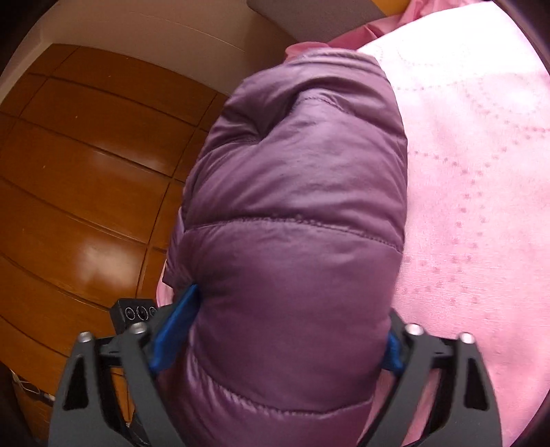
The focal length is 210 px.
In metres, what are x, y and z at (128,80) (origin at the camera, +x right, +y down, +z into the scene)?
(-1.106, -1.168, 1.021)

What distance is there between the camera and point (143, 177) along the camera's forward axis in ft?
3.77

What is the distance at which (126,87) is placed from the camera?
1.02 m

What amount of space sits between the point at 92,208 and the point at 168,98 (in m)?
0.96

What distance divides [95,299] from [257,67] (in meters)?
1.76

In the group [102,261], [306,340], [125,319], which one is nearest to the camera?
[306,340]

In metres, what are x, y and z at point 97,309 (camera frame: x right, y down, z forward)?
(-1.049, 0.455, 0.889)

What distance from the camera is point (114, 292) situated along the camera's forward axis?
0.98 metres

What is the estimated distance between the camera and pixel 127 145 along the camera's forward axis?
1.07 meters

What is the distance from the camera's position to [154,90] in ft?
3.81

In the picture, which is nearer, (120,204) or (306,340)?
(306,340)

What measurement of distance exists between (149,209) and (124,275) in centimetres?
43.3

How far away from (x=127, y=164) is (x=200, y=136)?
572mm

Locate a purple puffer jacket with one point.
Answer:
(296, 213)

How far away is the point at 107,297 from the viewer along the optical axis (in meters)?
0.94

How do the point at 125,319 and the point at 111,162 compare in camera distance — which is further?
the point at 111,162

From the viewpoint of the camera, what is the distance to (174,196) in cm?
127.0

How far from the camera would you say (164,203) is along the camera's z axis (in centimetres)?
122.9
